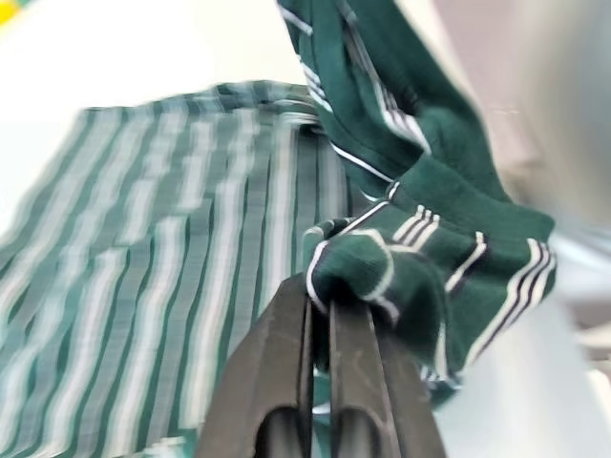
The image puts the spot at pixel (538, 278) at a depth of 101 mm.
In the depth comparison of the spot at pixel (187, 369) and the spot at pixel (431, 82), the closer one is the spot at pixel (431, 82).
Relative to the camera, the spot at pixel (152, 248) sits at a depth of 207 mm.
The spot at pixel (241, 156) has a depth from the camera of 243 mm.
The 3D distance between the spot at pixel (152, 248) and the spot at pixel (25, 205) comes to 143 mm.
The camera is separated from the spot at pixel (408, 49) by 125 mm.
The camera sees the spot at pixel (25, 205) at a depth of 246 mm.
